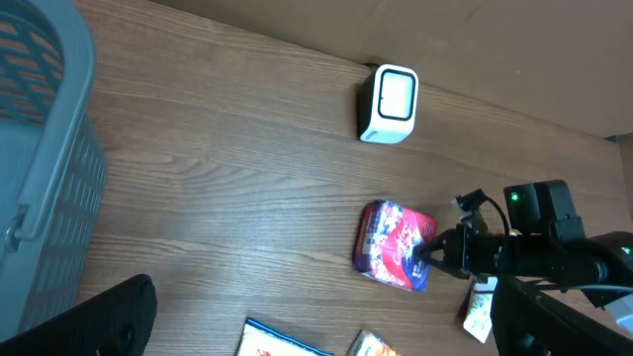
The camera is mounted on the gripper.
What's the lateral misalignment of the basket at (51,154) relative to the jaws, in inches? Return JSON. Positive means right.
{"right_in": -6.6}
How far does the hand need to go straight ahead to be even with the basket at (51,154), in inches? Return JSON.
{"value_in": 4.6}
